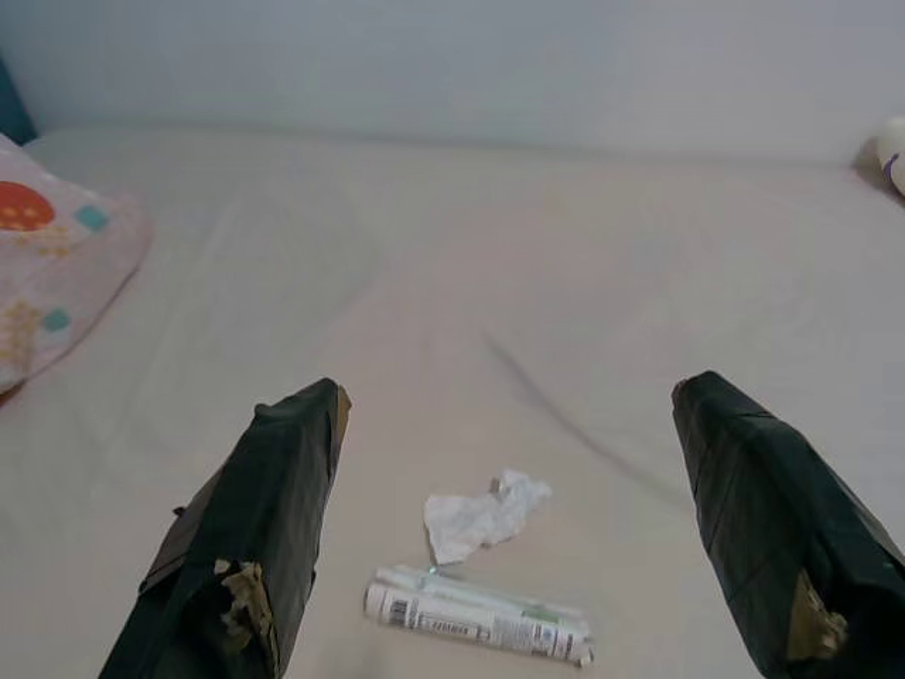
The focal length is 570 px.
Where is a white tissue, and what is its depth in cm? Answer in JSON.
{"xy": [463, 524], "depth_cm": 40.1}
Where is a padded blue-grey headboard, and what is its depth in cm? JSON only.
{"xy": [17, 126], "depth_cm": 86.9}
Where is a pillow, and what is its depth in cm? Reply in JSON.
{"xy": [74, 244], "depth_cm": 55.2}
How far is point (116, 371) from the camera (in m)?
0.51
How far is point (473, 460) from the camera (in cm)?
44.6
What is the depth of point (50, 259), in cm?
52.5
